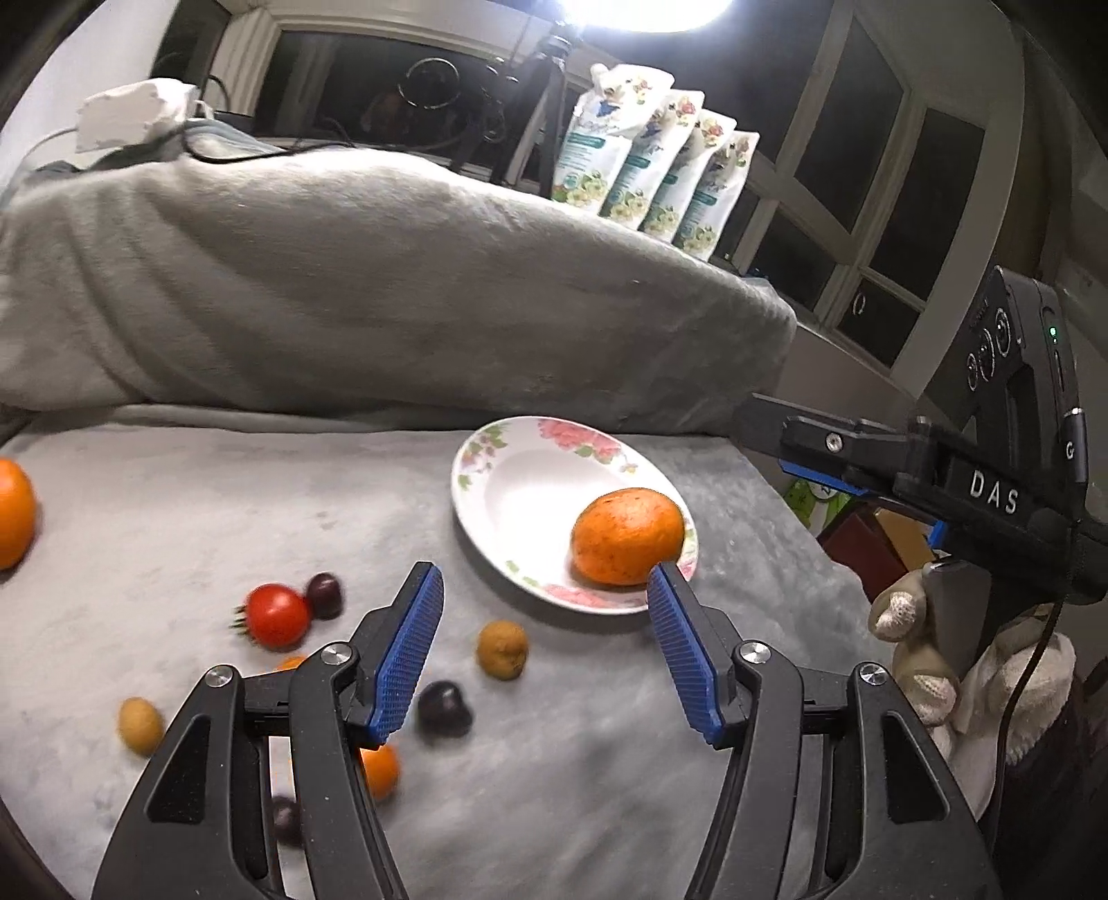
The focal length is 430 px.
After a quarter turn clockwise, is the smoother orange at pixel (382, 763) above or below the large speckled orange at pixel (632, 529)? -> above
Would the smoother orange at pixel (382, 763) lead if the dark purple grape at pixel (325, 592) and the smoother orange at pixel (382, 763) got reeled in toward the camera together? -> yes
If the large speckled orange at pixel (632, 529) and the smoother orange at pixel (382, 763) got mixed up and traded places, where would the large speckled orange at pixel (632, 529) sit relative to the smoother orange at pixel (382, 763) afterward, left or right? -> left
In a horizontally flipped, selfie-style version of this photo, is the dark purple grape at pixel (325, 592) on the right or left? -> right
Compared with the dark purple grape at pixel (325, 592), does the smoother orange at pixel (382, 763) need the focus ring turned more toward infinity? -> no
